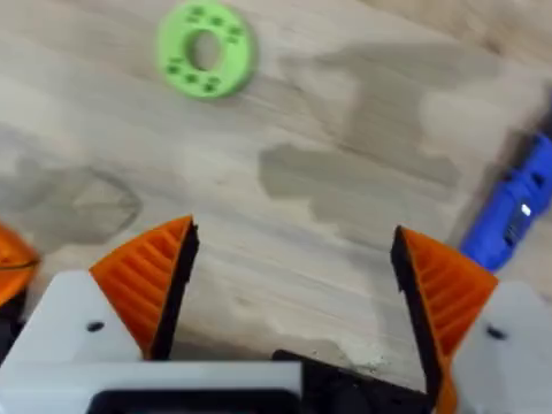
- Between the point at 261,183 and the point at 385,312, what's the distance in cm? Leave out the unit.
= 20.6
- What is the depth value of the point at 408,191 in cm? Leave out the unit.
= 43.8
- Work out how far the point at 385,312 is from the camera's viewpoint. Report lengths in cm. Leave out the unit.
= 47.9
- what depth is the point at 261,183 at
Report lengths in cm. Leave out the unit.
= 44.9
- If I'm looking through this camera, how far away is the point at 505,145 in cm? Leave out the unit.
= 41.7
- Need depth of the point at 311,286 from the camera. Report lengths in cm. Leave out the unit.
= 47.8
